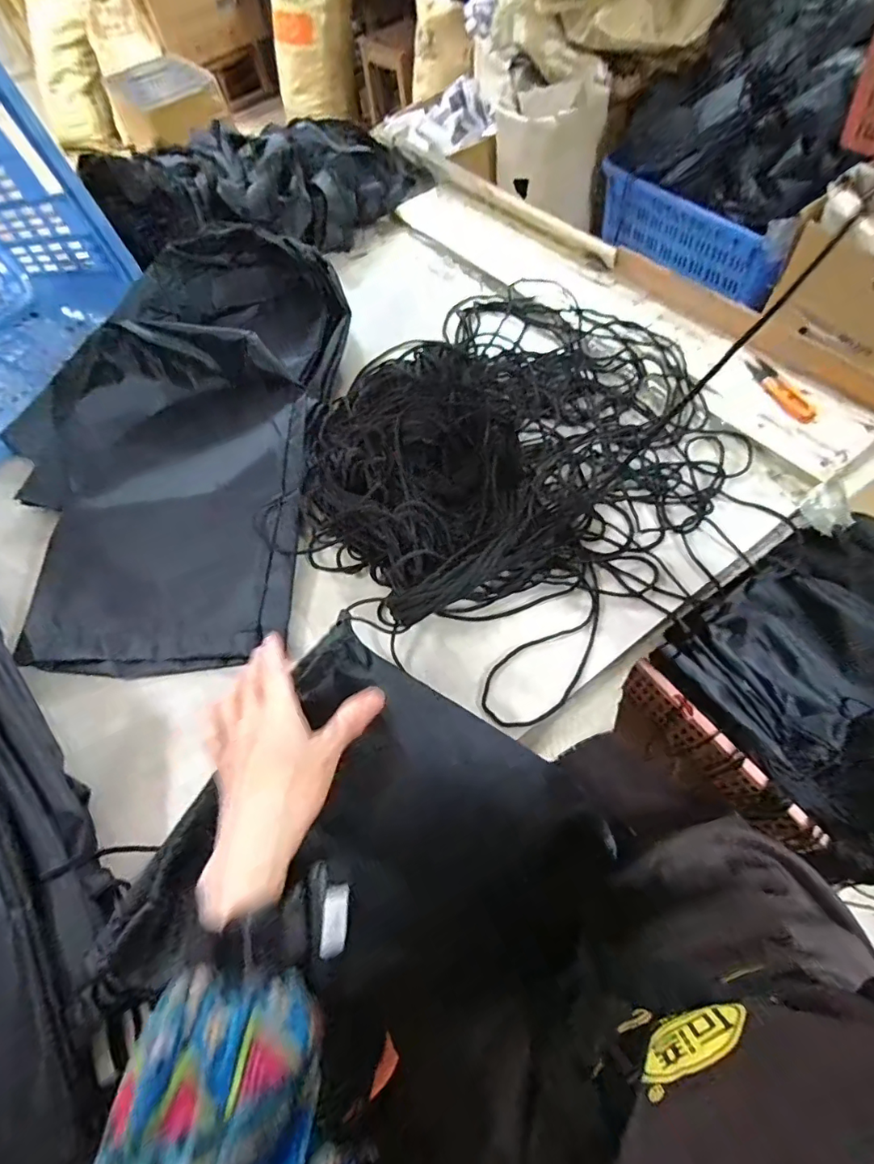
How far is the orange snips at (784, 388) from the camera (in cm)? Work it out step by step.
Opposite edges: (749, 357), (813, 422)
Physical size ≈ 9.8 cm
Size in the image = √((813 - 749)² + (422 - 357)²) = 91 px
Focal length ≈ 500 px
Distance from the camera = focal length × physical size / size in the image = 500 × 9.8 / 91 = 53.8 cm
